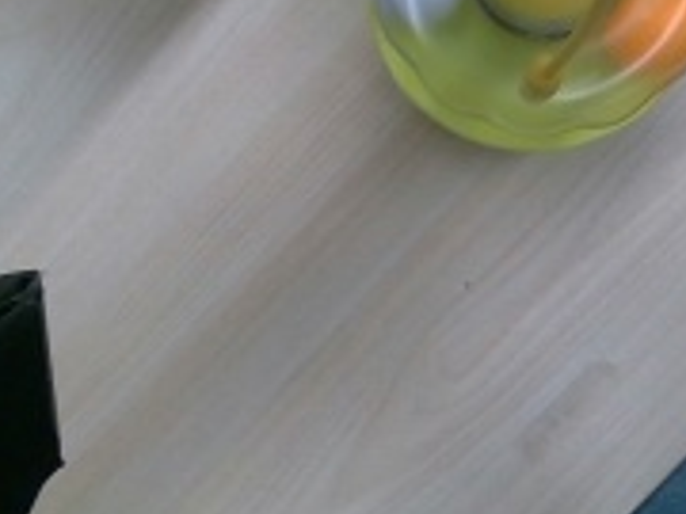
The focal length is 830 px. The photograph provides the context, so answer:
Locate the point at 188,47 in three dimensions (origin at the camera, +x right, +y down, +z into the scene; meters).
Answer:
(-0.047, -0.065, 0.258)

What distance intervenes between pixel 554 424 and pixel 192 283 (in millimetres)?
122

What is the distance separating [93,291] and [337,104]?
0.314 ft

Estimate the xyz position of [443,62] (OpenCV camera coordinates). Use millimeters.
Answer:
(25, -48, 204)

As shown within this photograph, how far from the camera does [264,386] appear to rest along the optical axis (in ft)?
0.85

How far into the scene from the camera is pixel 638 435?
256 millimetres

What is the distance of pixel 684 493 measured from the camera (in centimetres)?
29.0

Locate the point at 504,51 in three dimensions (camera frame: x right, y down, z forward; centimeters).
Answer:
(4.0, -5.0, 20.1)

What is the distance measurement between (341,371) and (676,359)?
105 millimetres

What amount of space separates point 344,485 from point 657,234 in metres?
0.12

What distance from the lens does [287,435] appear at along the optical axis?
261 millimetres

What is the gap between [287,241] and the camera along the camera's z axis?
25.9cm

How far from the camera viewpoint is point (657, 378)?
255 millimetres

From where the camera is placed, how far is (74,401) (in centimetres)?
26.3

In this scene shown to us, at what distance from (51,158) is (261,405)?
10.1 cm

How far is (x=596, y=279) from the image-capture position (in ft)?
0.84

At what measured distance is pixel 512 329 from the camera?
256 millimetres

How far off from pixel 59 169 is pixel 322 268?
0.09 metres
